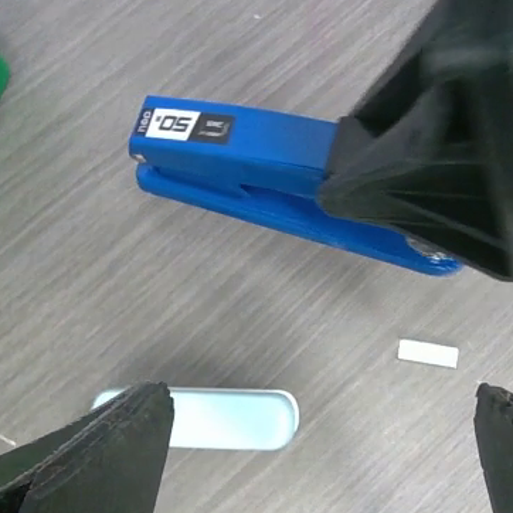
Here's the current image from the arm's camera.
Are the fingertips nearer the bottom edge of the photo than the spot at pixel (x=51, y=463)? No.
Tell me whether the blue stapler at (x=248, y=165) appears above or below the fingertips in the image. In the image, the blue stapler at (x=248, y=165) is above the fingertips.
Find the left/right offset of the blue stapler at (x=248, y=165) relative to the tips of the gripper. The horizontal offset in the image from the tool tip to the blue stapler at (x=248, y=165) is 2.7 cm left.
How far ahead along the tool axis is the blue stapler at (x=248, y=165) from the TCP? Looking down the gripper's axis, the fingertips are behind the blue stapler at (x=248, y=165) by 9.9 cm.
